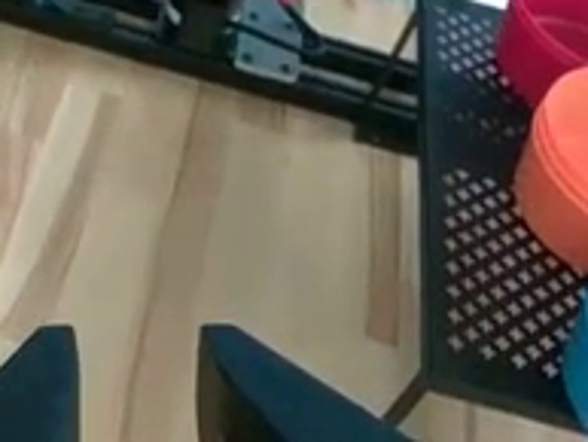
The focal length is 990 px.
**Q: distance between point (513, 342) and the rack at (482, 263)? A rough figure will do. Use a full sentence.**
The distance separating point (513, 342) and the rack at (482, 263) is roughly 5 cm.

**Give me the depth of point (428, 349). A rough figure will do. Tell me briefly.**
The range from the camera to point (428, 349) is 51 cm.

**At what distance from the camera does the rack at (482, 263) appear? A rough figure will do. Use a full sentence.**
Seen from the camera, the rack at (482, 263) lies at a depth of 56 cm.

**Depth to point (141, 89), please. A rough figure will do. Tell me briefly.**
The depth at point (141, 89) is 76 cm.

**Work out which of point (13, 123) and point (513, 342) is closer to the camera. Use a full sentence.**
Between point (513, 342) and point (13, 123), the nearer to the camera turns out to be point (513, 342).

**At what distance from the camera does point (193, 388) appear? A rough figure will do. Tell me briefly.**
The camera is separated from point (193, 388) by 61 cm.

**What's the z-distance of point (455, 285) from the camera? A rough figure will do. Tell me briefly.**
By my estimate, point (455, 285) is 54 cm from the camera.

